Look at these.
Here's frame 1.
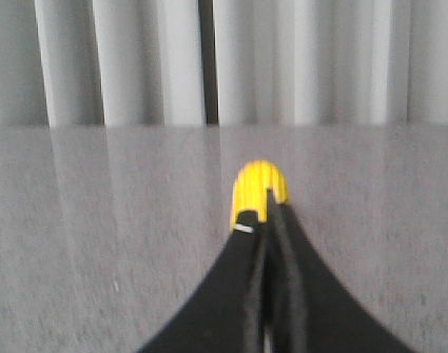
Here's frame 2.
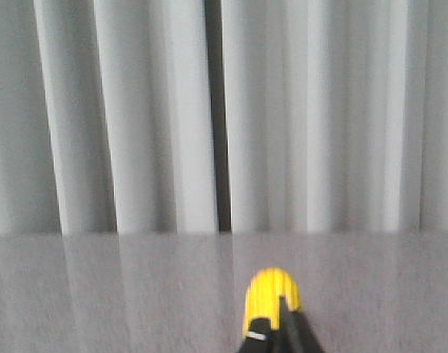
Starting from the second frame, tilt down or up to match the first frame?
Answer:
down
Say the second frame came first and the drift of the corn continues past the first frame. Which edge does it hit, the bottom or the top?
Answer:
the top
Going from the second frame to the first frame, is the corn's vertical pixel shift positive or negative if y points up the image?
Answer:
positive
